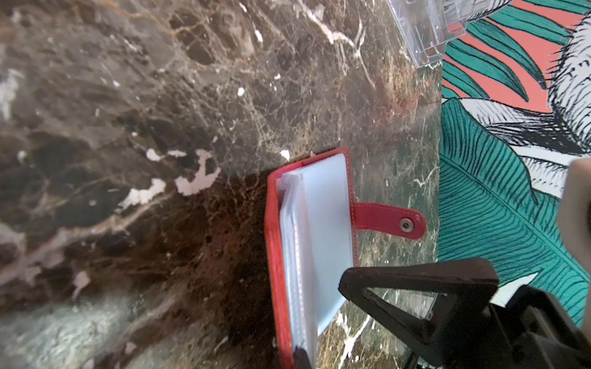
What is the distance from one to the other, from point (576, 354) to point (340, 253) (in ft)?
0.370

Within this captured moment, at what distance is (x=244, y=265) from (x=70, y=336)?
6.7 centimetres

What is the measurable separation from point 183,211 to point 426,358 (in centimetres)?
16.1

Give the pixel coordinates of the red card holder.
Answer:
(273, 240)

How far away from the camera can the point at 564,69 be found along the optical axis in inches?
20.57

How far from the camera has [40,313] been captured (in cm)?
7.1

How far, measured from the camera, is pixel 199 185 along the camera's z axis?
0.366ft

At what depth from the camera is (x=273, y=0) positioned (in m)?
0.148

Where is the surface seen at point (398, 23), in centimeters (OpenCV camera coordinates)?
(10.7, -15.6, 31.4)

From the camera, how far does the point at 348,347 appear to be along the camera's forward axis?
0.233 metres

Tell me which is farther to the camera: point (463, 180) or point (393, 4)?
point (463, 180)

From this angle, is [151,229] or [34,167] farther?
[151,229]

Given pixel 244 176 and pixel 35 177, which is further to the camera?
pixel 244 176

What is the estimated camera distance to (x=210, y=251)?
115mm

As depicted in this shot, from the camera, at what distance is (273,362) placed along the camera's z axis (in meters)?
0.083

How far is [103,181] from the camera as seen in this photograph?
0.084 meters

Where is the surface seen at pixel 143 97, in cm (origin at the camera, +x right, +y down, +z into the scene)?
(-4.9, -2.6, 9.4)

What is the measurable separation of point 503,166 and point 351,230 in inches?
20.65
